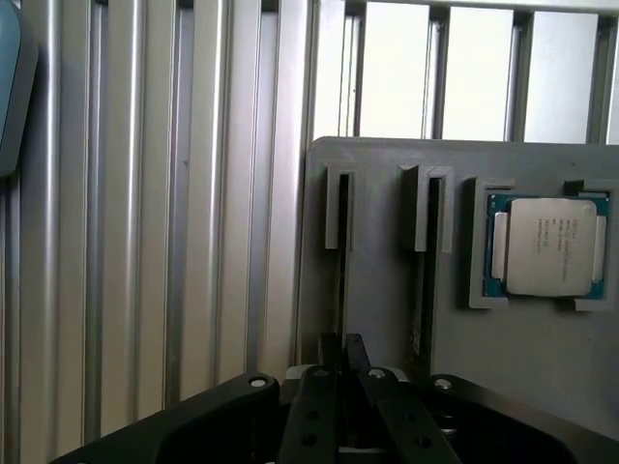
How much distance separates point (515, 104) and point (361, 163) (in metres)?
0.082

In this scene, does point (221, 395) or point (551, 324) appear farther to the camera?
point (551, 324)

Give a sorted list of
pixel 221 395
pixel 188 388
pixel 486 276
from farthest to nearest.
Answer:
pixel 188 388 → pixel 486 276 → pixel 221 395

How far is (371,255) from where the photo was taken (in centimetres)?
17.7

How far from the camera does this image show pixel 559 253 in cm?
16.2

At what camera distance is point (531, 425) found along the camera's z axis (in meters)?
0.081

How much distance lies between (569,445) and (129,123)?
19.8 centimetres

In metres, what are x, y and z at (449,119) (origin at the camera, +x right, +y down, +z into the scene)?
(0.067, -0.056, 0.180)

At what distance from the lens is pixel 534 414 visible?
0.282 feet

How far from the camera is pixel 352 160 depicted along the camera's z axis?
17.5 centimetres

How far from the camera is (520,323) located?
6.99 inches

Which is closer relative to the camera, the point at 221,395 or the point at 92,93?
the point at 221,395

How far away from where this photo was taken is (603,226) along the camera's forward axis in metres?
0.163

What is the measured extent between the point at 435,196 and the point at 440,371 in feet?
0.280

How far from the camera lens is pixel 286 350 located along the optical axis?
0.185 meters

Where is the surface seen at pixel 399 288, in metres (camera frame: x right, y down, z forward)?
(0.043, 0.024, 0.177)

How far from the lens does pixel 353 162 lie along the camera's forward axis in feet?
0.572

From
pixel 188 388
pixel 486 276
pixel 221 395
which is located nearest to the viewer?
pixel 221 395

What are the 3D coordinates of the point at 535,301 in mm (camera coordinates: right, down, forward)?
(106, 30, 177)

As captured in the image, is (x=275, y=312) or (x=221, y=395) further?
(x=275, y=312)

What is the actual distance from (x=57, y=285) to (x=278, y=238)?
11.1 cm

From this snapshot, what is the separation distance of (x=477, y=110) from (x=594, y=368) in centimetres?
13.5
